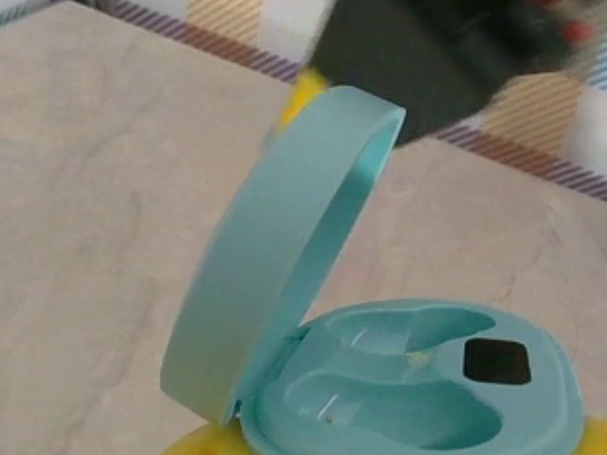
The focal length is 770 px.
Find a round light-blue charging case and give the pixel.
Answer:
[412,432]

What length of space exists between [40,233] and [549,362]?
1.648 ft

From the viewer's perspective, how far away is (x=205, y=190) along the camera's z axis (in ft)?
2.02

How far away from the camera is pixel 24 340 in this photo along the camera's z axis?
47.3 cm

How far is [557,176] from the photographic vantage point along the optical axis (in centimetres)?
79.2

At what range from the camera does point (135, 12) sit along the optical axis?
2.973 ft

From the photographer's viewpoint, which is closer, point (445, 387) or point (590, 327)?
point (445, 387)

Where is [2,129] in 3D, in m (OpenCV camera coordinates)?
(-0.234, -0.078, 0.637)

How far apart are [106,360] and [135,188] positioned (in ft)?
0.56

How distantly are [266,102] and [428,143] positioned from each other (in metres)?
0.16

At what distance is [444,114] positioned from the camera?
216 mm

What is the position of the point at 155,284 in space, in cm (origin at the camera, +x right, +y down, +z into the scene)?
(-9.6, 3.7, 52.6)

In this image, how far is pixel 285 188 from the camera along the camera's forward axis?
82 mm

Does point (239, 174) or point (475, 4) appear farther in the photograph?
point (239, 174)

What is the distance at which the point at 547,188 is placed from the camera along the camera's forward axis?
70.5cm

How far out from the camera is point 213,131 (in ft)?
2.25

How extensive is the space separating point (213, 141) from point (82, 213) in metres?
0.14

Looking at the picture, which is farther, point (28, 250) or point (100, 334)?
point (28, 250)
